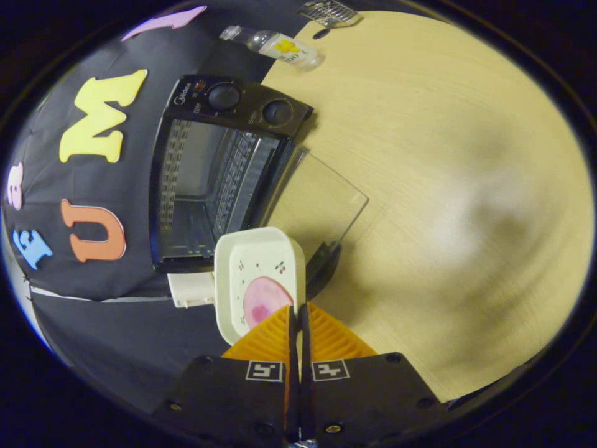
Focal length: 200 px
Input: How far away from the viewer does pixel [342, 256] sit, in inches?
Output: Approximately 9.2 inches.
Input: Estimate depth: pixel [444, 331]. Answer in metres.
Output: Approximately 0.124 metres.
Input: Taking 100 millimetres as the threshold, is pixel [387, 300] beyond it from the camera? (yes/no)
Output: Yes.
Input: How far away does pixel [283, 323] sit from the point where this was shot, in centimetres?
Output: Approximately 10.8 centimetres.
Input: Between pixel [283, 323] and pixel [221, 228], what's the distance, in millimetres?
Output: Approximately 307 millimetres.
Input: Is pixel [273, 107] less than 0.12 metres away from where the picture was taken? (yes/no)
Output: No.
